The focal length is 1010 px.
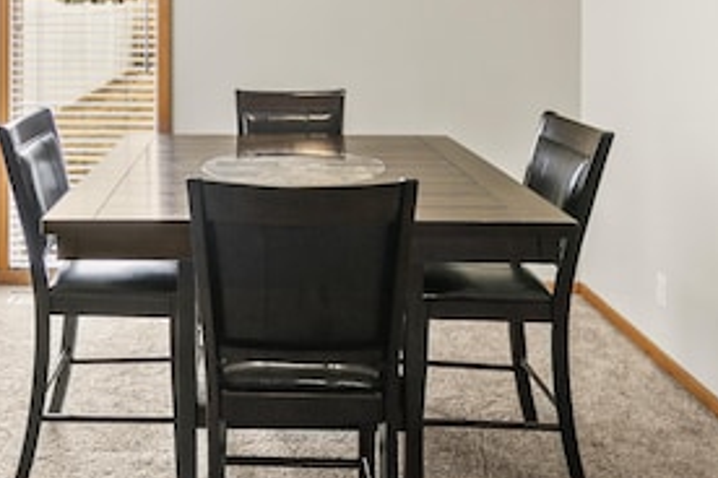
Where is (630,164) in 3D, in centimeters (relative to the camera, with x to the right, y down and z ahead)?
(112, -32, 443)

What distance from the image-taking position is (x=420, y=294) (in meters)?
2.57

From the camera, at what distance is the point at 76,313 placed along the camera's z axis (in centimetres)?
277

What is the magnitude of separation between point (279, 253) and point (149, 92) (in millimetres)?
3031

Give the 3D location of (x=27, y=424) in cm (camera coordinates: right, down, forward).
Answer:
(-100, 56, 301)

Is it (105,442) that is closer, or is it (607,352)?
(105,442)

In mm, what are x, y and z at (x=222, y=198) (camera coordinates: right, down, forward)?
(-270, -79, 1983)

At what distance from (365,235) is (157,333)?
2402 millimetres

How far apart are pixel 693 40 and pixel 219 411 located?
2.45 meters

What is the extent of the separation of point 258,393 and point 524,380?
140cm

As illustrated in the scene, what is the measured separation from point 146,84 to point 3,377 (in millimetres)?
1750

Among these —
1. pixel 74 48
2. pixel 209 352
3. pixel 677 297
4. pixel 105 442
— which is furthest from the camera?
pixel 74 48

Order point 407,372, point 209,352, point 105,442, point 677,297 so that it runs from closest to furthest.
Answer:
point 209,352 → point 407,372 → point 105,442 → point 677,297

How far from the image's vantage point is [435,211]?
2.44 m

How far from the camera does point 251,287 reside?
2.06 m

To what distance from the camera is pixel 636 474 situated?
3147 mm

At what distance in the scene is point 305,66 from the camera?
4853 millimetres

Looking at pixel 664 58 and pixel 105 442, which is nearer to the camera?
pixel 105 442

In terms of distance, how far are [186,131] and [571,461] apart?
8.60 feet

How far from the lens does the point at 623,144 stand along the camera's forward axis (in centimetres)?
453

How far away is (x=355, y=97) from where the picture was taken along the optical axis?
4909 mm

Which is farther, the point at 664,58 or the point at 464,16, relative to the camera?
the point at 464,16

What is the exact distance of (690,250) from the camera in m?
3.88
